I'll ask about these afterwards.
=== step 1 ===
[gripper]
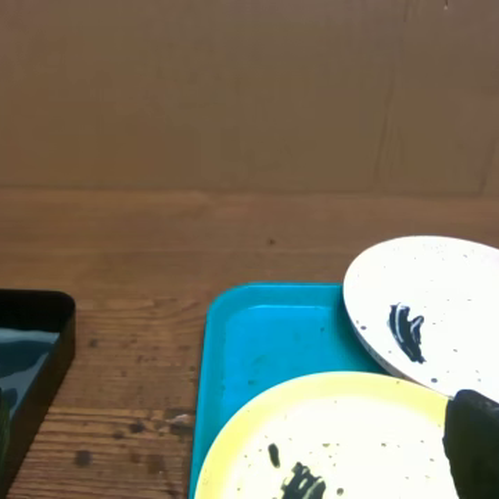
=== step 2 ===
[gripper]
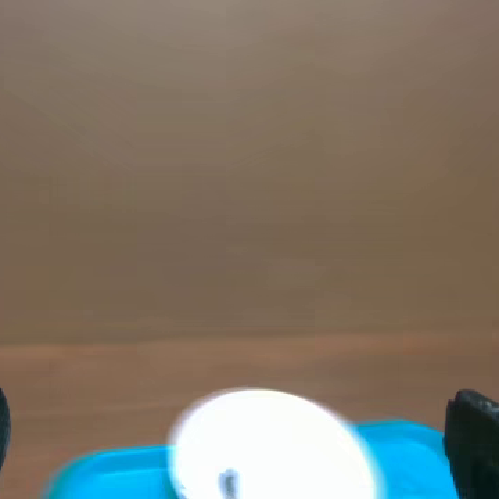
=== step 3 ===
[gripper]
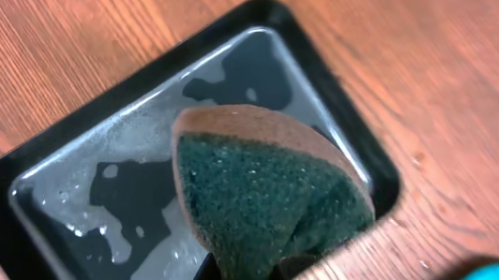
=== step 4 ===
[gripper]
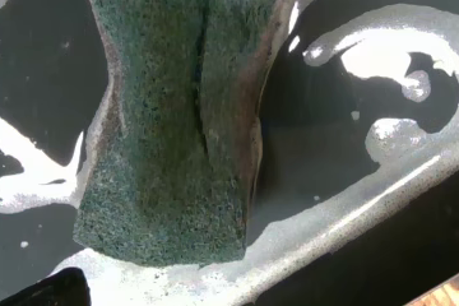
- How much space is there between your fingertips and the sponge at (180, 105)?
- Approx. 53 mm
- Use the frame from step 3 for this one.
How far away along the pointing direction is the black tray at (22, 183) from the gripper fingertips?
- Approx. 137 mm
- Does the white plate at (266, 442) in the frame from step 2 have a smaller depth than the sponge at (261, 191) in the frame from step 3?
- No
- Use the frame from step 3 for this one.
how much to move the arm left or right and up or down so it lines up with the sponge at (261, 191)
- Right: 6 mm, up: 30 mm
